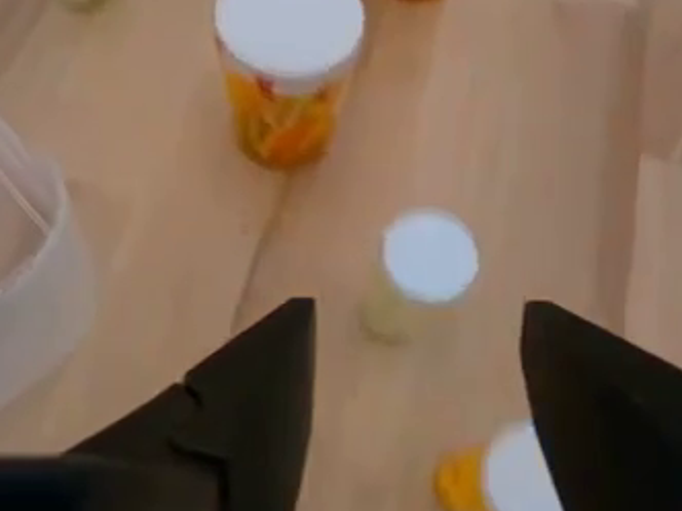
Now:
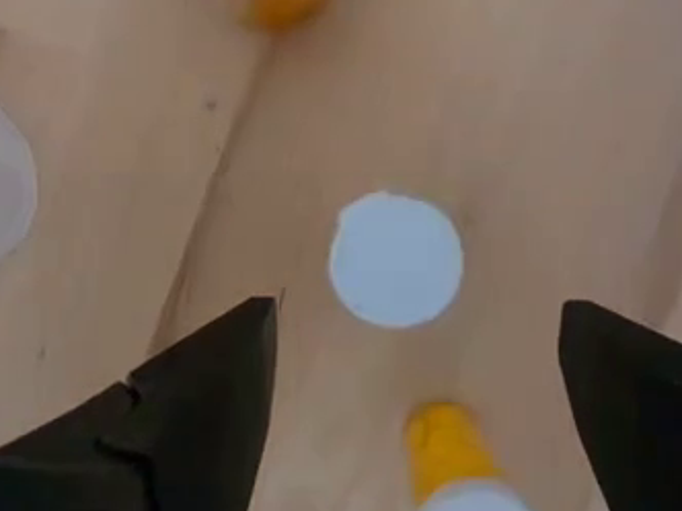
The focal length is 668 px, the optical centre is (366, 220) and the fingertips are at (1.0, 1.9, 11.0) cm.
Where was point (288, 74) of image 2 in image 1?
[301, 202]
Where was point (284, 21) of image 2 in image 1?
[296, 163]
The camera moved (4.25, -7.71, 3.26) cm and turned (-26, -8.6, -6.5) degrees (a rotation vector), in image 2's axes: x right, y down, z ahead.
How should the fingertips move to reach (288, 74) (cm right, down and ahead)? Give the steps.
In image 1: (301, 202)
Lens distortion: small
With the camera's turn undone = (301, 202) rotated by (26, 8.6, 6.5) degrees = (423, -130)
Shift in y = -130 - 74 = -204 px
Pixels from centre = -130 - 220 = -350 px
Depth = (focal length * move down - pixels from centre * move ahead) / shift = (668 * (-7.71) - (-350) * 3.26) / (-204) = (-5150.28 - (-1141)) / (-204) = -4009.28 / (-204) = 19.7 cm
Right of the camera = (x - centre x) * depth / focal length = (288 - 366) * 19.7 / 668 = -2.3 cm
Down from the camera = (y - centre y) * depth / focal length = (74 - 220) * 19.7 / 668 = -4.3 cm
Offset = (right, down, depth) - fingertips = (-2.3, -4.3, 19.7) - (1.0, 1.9, 11.0) = (-3.3, -6.2, 8.7) cm
Between the fingers? no
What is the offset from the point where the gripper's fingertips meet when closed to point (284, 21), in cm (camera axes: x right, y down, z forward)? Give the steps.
In image 1: (296, 163)
Lens distortion: small
With the camera's turn undone = (296, 163) rotated by (26, 8.6, 6.5) degrees = (422, -182)
Shift in y = -182 - 21 = -203 px
Pixels from centre = -182 - 220 = -402 px
Depth = (focal length * move down - pixels from centre * move ahead) / shift = (668 * (-7.71) - (-402) * 3.26) / (-203) = (-5150.28 - (-1310.52)) / (-203) = -3839.76 / (-203) = 18.9 cm
Right of the camera = (x - centre x) * depth / focal length = (284 - 366) * 18.9 / 668 = -2.3 cm
Down from the camera = (y - centre y) * depth / focal length = (21 - 220) * 18.9 / 668 = -5.6 cm
Offset = (right, down, depth) - fingertips = (-2.3, -5.6, 18.9) - (1.0, 1.9, 11.0) = (-3.3, -7.5, 7.9) cm
Between the fingers? no
